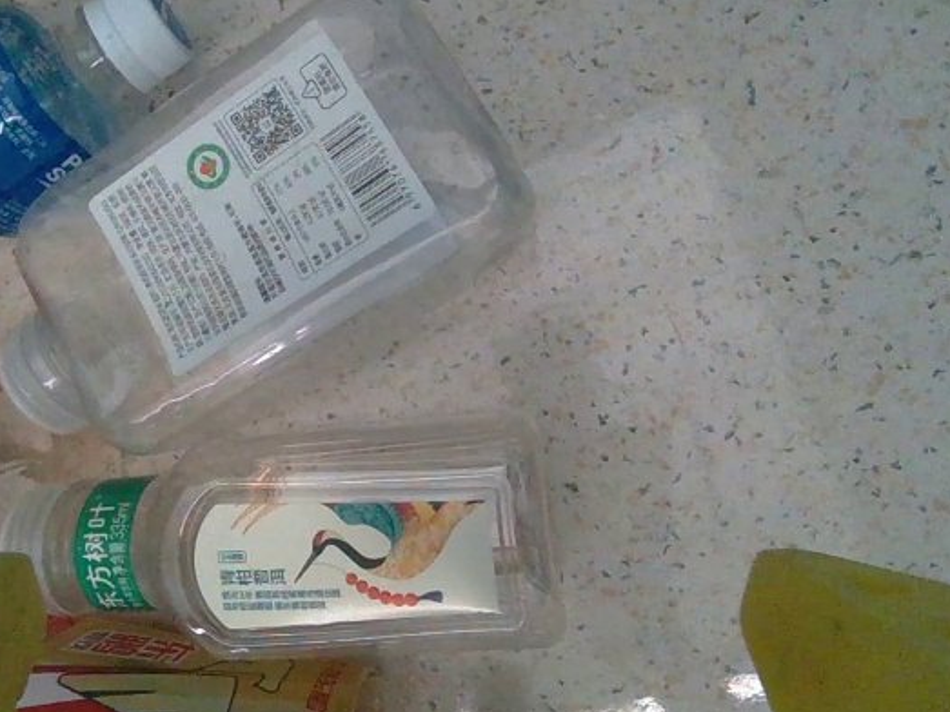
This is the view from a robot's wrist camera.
Query: Compared with the wide white-labelled bottle near column 277, row 198, does the crane label near column 340, row 553 have more room between it and the photo's top edge?
A. no B. yes
Result: B
Query: To spot the wide white-labelled bottle near column 277, row 198 near the end of an edge-to-edge sweep of the photo, should the sweep begin at the right or left edge?
A. right B. left
Result: A
Query: Someone sees this photo directly on a screen. Which half, right or left, should they look at to find the wide white-labelled bottle near column 277, row 198?
A. left B. right
Result: A
